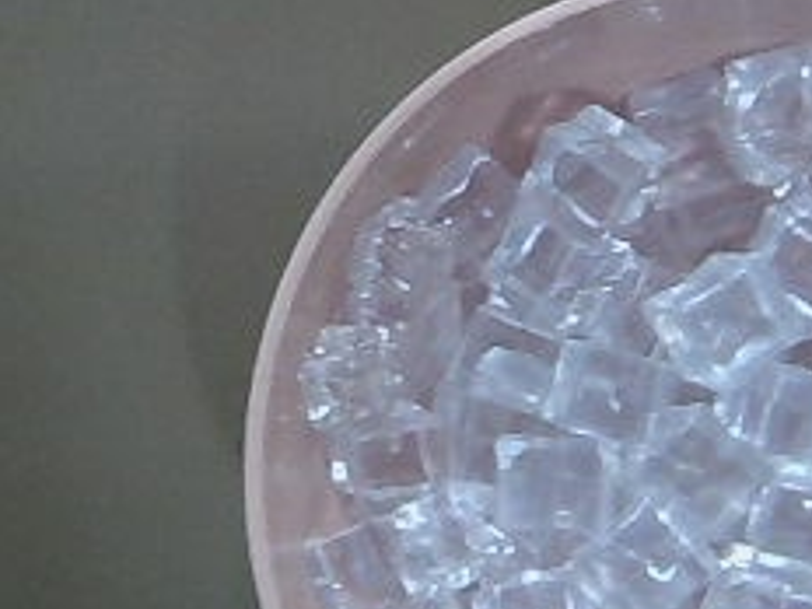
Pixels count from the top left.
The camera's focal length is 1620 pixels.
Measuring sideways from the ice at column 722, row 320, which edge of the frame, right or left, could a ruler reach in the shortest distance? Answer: right
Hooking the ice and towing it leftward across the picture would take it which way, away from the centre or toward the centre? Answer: toward the centre
